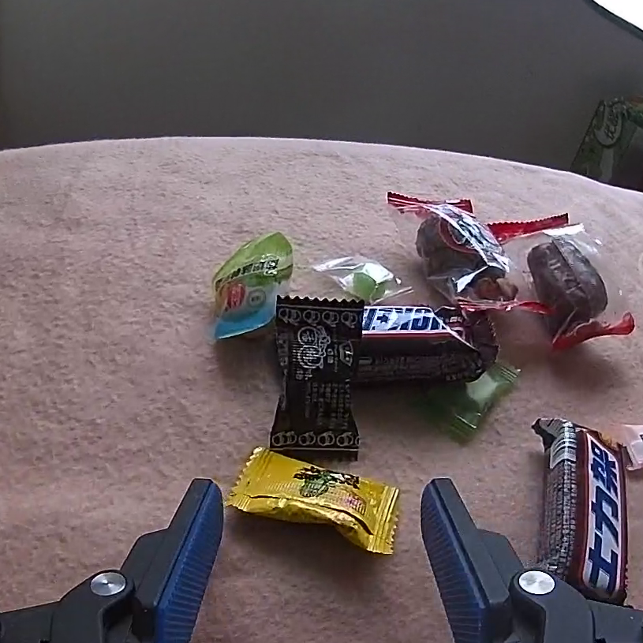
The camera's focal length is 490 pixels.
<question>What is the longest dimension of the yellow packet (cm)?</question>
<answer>4.7</answer>
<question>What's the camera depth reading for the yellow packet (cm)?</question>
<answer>13.3</answer>
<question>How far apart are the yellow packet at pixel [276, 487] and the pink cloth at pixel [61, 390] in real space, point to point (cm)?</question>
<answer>8.2</answer>
